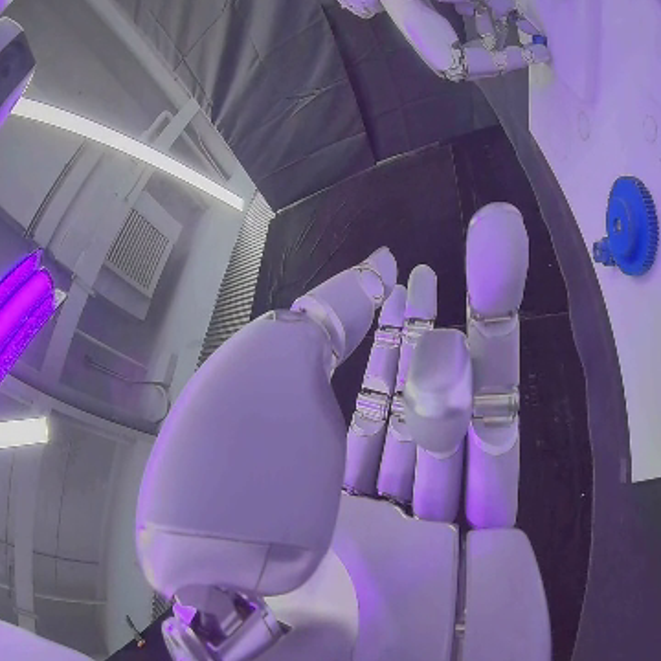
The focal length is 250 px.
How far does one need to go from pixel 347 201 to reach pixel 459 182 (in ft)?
1.755

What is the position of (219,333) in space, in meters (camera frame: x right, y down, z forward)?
(-0.607, 0.006, 1.279)

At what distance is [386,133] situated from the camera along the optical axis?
42.35 inches

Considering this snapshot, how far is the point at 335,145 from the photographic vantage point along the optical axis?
3.817 feet

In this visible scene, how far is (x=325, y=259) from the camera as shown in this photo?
1092 mm

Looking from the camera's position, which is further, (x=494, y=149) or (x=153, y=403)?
(x=153, y=403)

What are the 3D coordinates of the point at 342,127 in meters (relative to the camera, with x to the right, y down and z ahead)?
(0.060, -0.806, 1.089)

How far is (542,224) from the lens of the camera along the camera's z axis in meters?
0.676

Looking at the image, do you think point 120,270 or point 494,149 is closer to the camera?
point 494,149

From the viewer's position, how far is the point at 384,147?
1.129m

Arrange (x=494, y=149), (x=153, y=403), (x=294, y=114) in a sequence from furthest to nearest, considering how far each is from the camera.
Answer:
(x=153, y=403), (x=294, y=114), (x=494, y=149)

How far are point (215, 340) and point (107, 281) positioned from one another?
993 mm

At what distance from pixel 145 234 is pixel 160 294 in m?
0.396

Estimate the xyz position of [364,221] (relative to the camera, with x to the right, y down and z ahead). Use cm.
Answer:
(15.1, -39.2, 106.9)

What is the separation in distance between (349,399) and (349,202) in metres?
0.784

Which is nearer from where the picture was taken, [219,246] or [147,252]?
[147,252]

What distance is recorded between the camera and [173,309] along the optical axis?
5.450ft

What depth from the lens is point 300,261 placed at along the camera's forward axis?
1.173 m

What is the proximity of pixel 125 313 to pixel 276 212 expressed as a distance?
121.0 cm

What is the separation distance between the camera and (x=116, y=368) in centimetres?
132.9

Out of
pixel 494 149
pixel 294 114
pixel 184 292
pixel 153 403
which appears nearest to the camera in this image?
pixel 494 149

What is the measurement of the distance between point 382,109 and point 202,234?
1634mm

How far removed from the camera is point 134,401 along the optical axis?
137.8 centimetres
